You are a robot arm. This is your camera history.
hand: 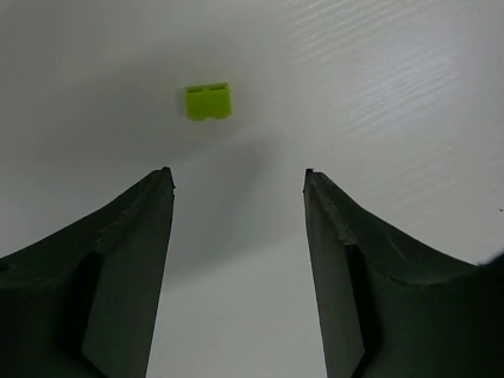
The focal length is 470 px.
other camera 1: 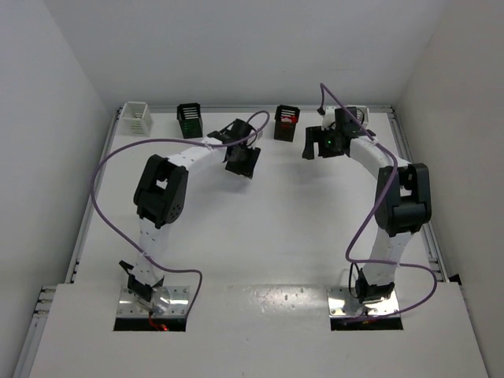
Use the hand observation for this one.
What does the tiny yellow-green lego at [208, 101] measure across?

1.1 cm.

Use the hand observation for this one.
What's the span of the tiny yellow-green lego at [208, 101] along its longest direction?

1.6 cm.

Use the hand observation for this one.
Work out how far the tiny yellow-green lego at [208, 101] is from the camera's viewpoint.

16.5 cm.

